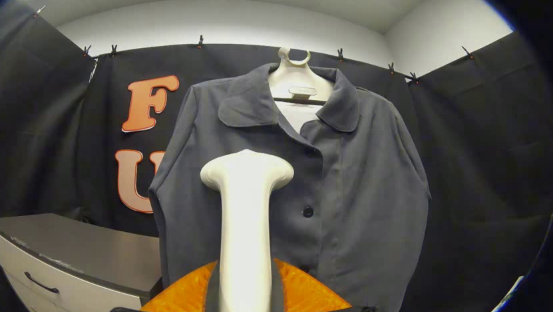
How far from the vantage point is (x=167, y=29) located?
47.20 inches

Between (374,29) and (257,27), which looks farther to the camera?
(374,29)

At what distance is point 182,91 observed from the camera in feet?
3.340

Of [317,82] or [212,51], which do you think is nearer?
[317,82]

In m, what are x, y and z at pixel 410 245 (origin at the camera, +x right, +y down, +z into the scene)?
(0.247, 0.171, 0.303)

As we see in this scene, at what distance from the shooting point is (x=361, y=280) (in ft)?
0.953

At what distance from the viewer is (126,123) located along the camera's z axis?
3.046 ft

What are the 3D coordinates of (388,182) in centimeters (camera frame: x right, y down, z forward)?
(20.1, 4.9, 35.0)

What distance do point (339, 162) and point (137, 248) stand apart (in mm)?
493

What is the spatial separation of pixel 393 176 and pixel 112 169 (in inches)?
46.24

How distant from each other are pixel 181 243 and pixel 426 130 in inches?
59.02

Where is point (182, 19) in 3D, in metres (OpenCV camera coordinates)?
(-0.665, -1.254, 1.260)

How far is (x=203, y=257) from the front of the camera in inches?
10.58

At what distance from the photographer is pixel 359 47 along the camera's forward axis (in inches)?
61.76

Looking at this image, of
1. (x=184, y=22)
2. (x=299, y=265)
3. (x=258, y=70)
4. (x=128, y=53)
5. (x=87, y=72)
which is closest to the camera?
(x=299, y=265)

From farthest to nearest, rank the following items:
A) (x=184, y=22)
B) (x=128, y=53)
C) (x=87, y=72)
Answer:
(x=184, y=22) > (x=128, y=53) > (x=87, y=72)

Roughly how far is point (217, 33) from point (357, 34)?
129.0cm

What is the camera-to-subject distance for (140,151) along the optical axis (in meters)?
0.913

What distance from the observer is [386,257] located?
0.992 ft

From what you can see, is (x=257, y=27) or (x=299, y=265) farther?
(x=257, y=27)

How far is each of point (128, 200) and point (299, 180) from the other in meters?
0.943

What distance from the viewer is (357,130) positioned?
0.376 metres

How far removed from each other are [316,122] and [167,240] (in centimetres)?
31.5
